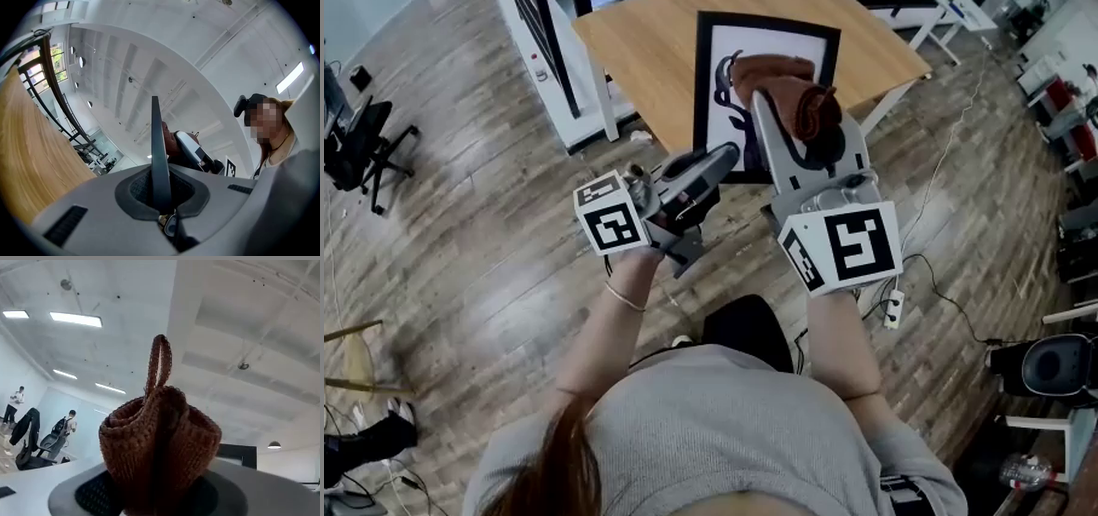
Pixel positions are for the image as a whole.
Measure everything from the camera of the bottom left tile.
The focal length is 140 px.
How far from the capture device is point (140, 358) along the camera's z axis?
439.8 centimetres

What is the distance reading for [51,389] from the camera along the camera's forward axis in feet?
20.88

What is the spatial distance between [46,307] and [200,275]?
4.60 metres

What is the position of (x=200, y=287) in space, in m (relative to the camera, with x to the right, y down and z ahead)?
(0.282, -0.668, 0.810)

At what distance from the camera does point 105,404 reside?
6414 mm

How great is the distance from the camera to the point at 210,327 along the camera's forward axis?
8.402 ft

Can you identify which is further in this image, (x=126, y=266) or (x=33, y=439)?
(x=126, y=266)

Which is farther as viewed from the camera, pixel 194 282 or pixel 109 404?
pixel 109 404

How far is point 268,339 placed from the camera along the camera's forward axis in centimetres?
246.9

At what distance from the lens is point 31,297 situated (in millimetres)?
2768

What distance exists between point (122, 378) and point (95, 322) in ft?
12.23

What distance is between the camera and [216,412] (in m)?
5.93

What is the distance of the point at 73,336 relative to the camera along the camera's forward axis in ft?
13.49

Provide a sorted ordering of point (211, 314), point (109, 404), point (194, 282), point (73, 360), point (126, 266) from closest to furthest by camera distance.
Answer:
point (194, 282) < point (126, 266) < point (211, 314) < point (73, 360) < point (109, 404)

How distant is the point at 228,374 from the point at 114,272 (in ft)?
12.31

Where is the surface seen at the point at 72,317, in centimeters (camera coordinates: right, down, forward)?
(-169.3, -137.2, 225.2)

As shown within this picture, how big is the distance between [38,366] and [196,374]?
23.064 feet
